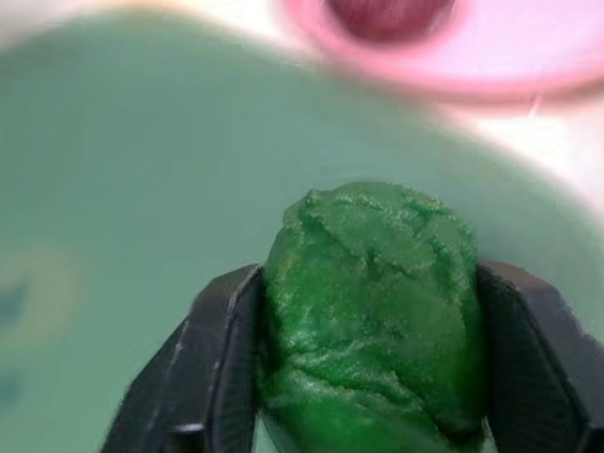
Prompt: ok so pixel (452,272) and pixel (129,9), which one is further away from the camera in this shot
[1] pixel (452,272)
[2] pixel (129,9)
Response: 2

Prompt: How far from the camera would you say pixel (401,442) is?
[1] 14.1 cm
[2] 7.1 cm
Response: 2

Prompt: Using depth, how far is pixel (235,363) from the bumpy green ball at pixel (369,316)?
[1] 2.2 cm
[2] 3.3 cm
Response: 1

